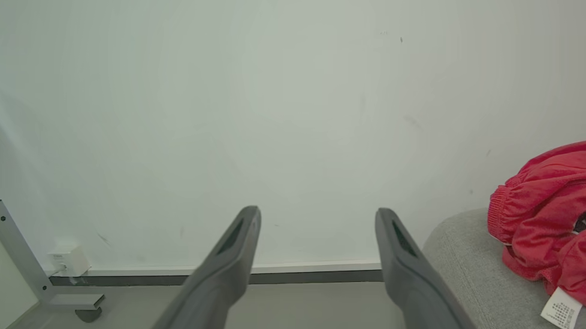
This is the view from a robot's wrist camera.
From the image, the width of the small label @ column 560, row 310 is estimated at 0.026 metres.
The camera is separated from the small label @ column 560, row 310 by 0.246 metres.
